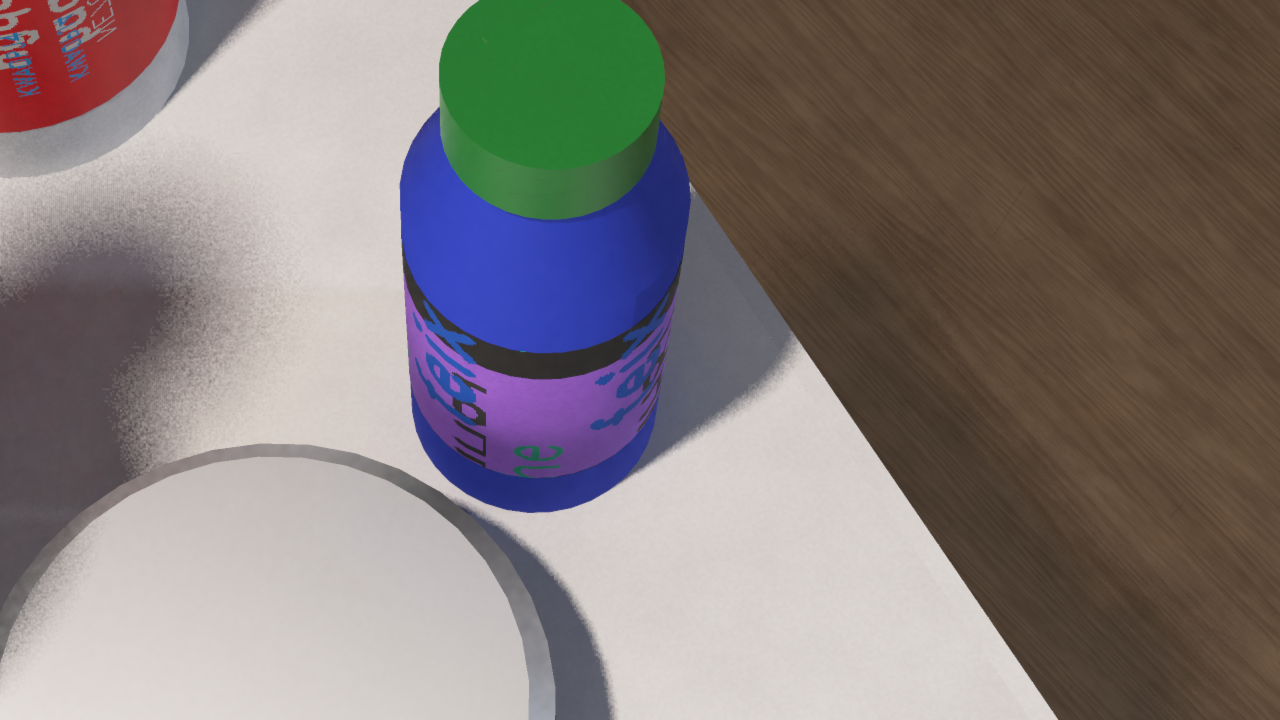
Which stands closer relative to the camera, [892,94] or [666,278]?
[666,278]

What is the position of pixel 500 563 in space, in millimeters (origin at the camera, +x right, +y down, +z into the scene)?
(-21, 31, 343)

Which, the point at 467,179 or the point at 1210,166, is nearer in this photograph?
the point at 467,179

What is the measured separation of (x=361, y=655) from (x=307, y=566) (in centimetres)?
1.6

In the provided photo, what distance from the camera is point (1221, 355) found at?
190.4 cm

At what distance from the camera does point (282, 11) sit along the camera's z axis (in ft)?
1.39

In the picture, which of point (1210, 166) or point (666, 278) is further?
point (1210, 166)

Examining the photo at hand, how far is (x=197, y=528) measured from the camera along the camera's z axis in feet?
1.12

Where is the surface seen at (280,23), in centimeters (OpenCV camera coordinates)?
(-6.7, -6.3, 42.3)

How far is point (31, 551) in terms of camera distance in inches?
14.72

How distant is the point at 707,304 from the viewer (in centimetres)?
40.2

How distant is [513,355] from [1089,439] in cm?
158.1

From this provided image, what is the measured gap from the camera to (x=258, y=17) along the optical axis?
423mm

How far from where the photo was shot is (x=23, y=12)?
0.36 m

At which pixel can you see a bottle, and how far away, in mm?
(542, 251), 311 mm

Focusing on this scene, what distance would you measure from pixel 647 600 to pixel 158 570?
83 mm

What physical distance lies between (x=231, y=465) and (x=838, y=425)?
10.8 centimetres

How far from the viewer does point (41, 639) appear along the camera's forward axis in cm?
33.1
